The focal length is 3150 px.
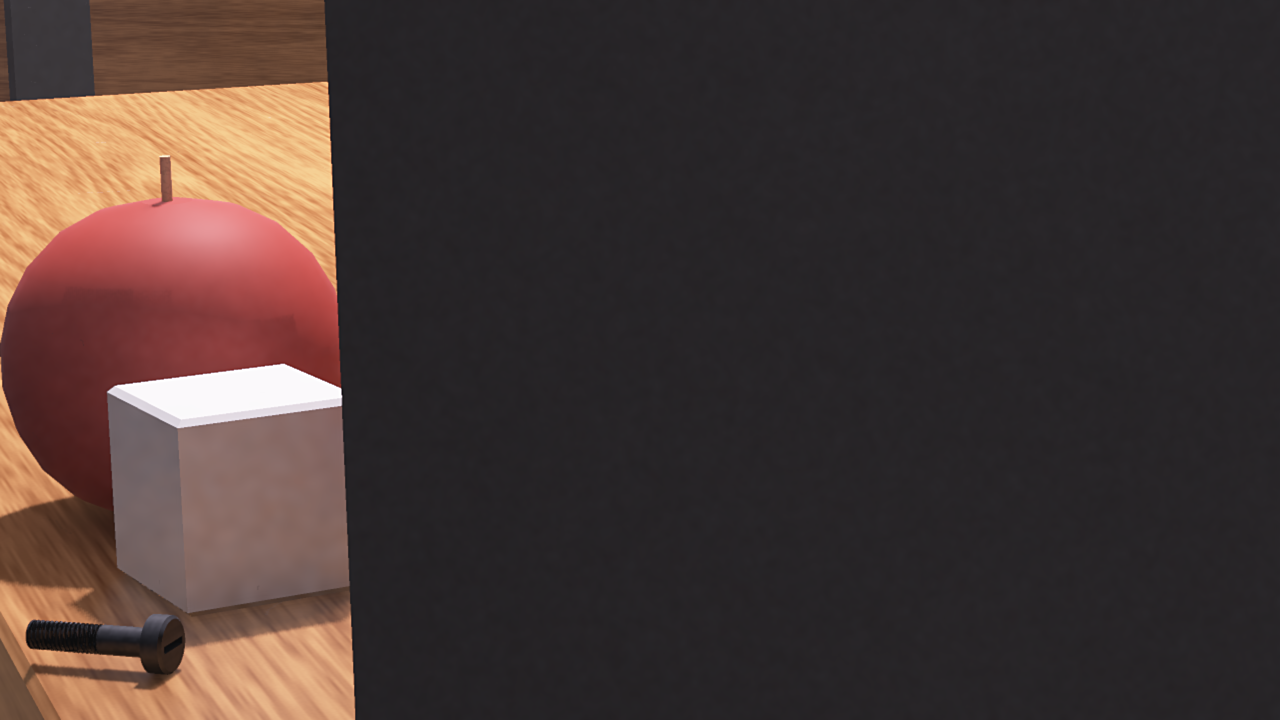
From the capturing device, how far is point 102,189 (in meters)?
1.225

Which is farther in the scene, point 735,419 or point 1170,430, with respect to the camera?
point 735,419

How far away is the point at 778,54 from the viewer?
318 millimetres

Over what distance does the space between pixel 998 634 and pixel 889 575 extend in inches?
0.52

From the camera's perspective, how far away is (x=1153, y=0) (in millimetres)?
295

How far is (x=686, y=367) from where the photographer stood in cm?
33.1

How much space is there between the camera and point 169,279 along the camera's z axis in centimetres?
68.3

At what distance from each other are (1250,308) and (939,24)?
0.041m

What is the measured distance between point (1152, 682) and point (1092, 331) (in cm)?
3.5

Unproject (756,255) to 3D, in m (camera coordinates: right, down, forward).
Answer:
(0.012, -0.011, 0.323)

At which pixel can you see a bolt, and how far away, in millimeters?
(140, 643), 597 millimeters

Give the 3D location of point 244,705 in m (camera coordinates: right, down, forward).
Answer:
(-0.073, 0.064, 0.582)

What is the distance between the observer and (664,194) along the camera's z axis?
12.92 inches

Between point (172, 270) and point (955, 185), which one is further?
point (172, 270)

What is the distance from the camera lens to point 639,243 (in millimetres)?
331

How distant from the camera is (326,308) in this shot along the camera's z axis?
2.317ft

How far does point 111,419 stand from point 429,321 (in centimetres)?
32.9

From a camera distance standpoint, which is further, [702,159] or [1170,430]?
[702,159]
